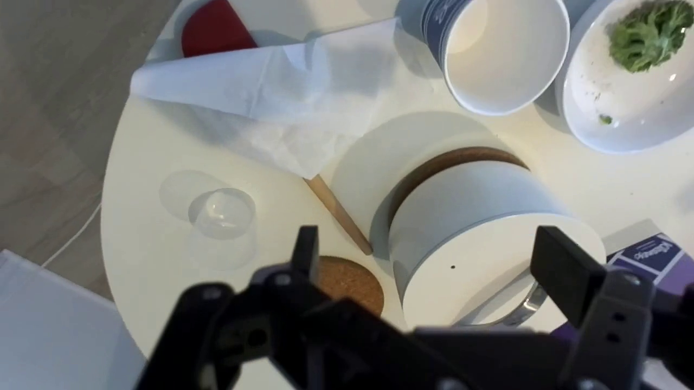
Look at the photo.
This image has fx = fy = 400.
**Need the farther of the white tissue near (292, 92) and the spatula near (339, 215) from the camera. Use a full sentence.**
Of the white tissue near (292, 92) and the spatula near (339, 215), the more distant from the viewpoint is the spatula.

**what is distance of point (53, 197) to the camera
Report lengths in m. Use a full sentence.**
In this image, the depth of point (53, 197) is roughly 1.262 m.

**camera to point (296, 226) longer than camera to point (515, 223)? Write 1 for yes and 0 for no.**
1

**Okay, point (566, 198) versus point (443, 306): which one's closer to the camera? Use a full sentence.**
From the camera's viewpoint, the closer of point (566, 198) and point (443, 306) is point (443, 306).

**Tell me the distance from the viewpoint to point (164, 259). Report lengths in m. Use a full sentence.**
In this image, the depth of point (164, 259) is roughly 0.487 m.

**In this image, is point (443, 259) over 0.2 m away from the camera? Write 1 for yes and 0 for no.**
1

